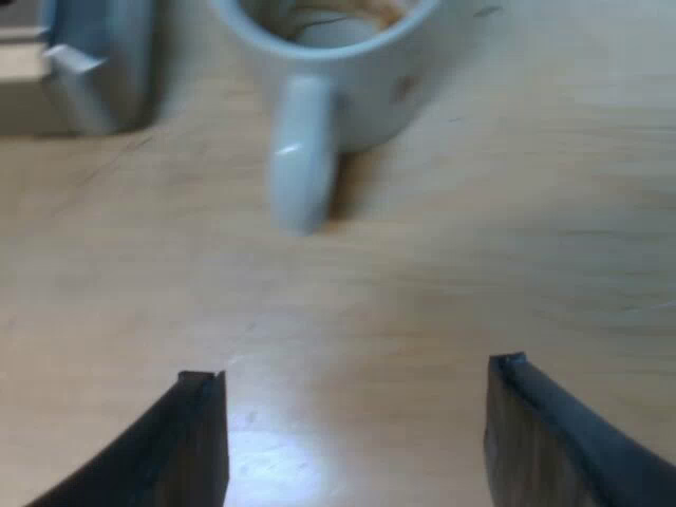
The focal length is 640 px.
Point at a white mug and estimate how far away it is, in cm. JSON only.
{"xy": [343, 99], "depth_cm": 22.6}
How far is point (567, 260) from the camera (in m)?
0.28
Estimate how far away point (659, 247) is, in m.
0.28
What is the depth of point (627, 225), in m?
0.28
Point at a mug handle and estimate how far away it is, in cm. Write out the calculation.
Pixel: (303, 157)
Endpoints: (295, 231), (313, 76)
Size in the image = √((313 − 295)² + (231 − 76)²) = 156 px
Physical size ≈ 5.6 cm
Depth = focal length × physical size ÷ size in the image = 640 × 5.6 ÷ 156 = 23.0 cm
